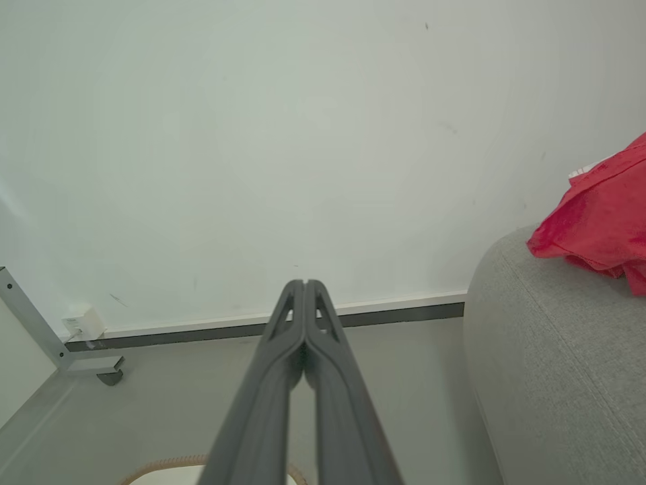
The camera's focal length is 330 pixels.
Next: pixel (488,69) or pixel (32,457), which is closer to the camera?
pixel (488,69)
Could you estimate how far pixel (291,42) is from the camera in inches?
~22.6 inches
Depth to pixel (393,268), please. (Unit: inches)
~29.3 inches
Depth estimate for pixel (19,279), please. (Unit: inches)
~35.4 inches
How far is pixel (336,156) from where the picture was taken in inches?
~25.5 inches
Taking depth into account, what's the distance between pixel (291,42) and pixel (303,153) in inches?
~7.1 inches
